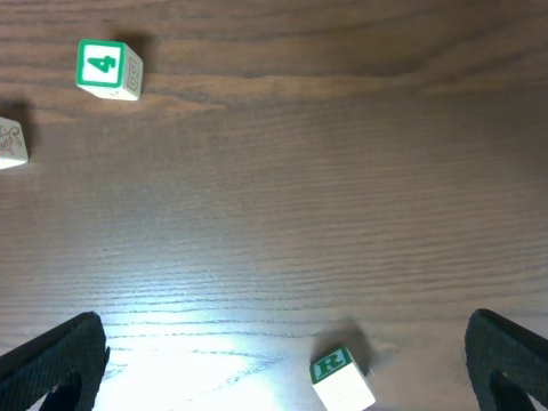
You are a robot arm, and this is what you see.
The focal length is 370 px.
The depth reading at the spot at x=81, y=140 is 26.4 cm.
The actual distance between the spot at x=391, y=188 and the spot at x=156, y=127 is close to 17.1 cm.
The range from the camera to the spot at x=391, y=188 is 26.1 cm.
